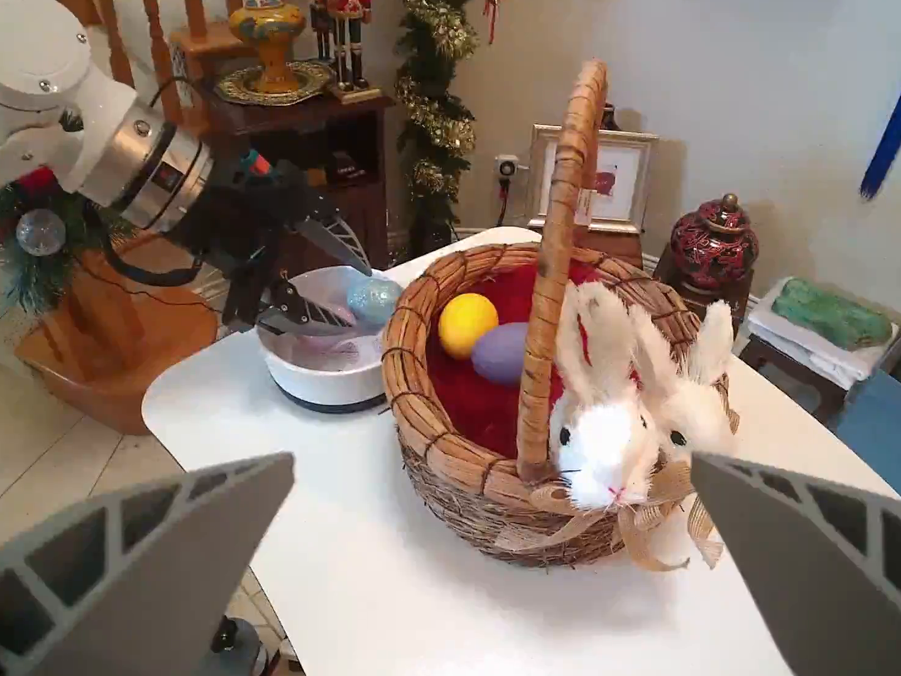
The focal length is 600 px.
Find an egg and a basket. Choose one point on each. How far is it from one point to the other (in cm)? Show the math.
Egg: pixel (468, 317), depth ≈ 39.7 cm
Basket: pixel (506, 507), depth ≈ 31.3 cm
Difference in the image plane ≈ 10.2 cm
Depth difference = 39.7 - 31.3 = 8.4 cm
Total distance = √(difference in the image plane² + depth difference²) = √(10.2² + 8.4²) = 13.2 cm
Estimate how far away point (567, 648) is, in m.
0.355
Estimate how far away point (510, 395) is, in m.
0.391
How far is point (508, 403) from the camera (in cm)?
38.6
